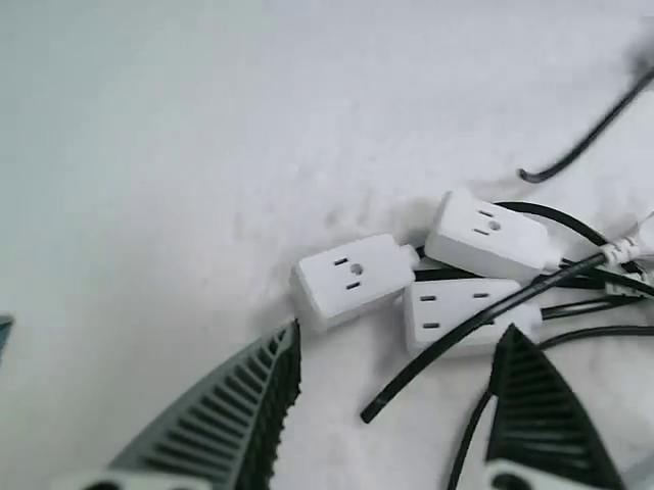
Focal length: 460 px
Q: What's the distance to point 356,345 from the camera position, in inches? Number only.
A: 7.4
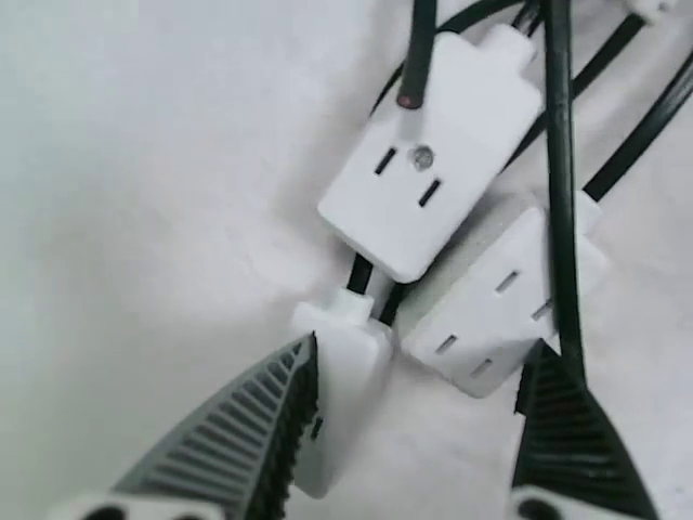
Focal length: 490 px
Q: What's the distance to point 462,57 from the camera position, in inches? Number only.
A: 4.1
